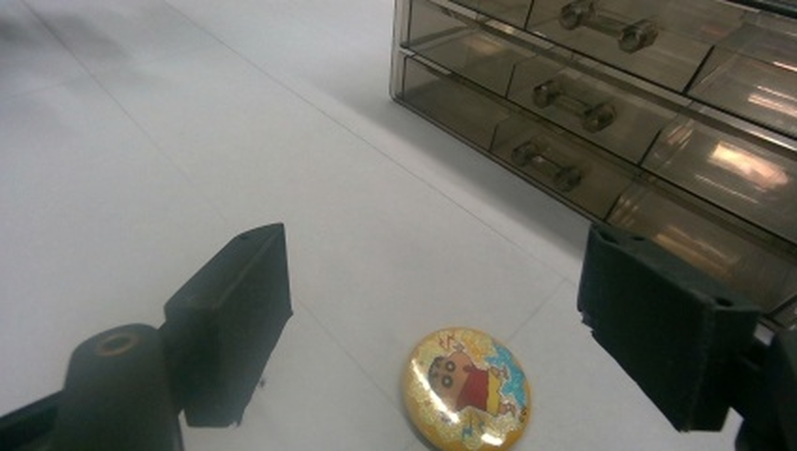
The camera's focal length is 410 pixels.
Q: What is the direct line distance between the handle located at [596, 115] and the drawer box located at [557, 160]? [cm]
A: Best guess: 3.0 centimeters.
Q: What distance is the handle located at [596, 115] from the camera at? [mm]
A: 178 millimeters or so.
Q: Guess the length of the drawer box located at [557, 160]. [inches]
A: I'd put the drawer box located at [557, 160] at 2.7 inches.
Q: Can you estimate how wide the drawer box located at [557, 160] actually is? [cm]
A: It's about 2.8 centimeters across.
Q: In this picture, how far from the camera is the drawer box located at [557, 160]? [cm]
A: It's about 20.2 centimeters away.
